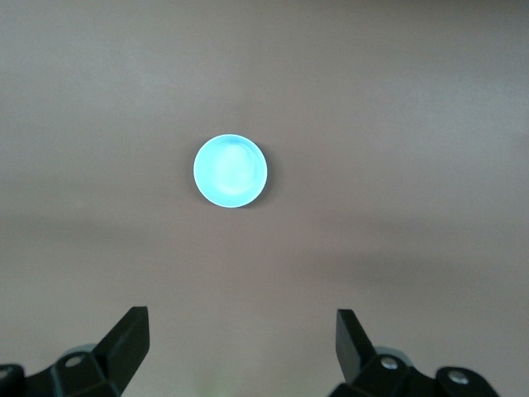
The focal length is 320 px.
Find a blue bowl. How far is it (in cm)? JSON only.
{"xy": [230, 171], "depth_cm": 55.8}
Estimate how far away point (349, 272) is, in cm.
59.6
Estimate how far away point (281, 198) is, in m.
0.571
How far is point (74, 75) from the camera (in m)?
0.532
